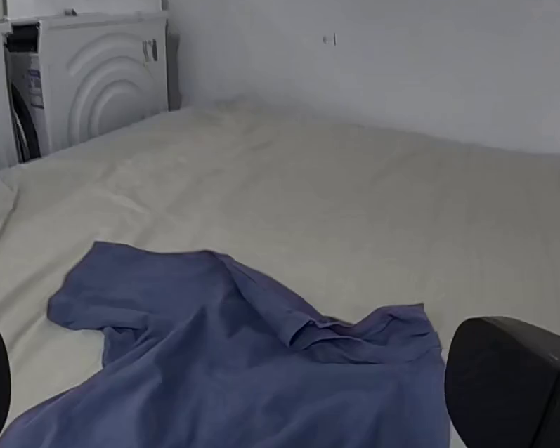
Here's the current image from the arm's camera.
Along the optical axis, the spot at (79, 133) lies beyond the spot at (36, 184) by 13.3in.
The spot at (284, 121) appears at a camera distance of 45.1in.
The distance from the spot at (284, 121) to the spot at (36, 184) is 28.1in.
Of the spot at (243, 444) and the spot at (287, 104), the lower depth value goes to the spot at (243, 444).
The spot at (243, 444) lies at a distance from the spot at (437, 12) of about 45.0in.
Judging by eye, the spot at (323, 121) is 45.8in from the camera.
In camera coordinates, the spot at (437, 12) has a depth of 38.9in.
